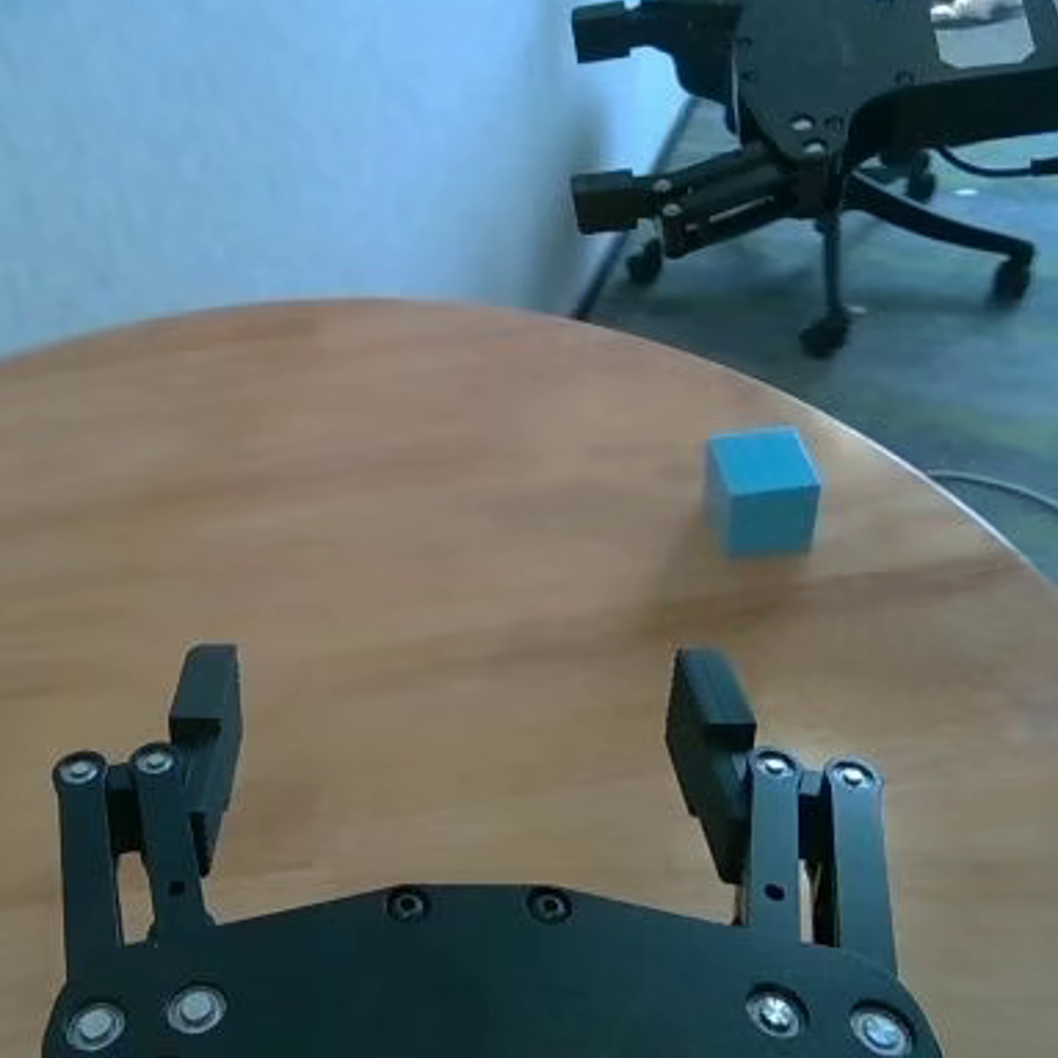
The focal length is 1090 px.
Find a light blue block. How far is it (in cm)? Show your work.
Location: (761, 493)
Endpoints: (762, 429), (762, 553)
Apparent size = 553 − 429 = 124 px
Real size ≈ 4.2 cm
Distance = focal length × real size / apparent size = 1090 × 4.2 / 124 = 36.9 cm
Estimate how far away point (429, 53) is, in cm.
113.9
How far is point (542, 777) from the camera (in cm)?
31.2
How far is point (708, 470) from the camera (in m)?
0.376
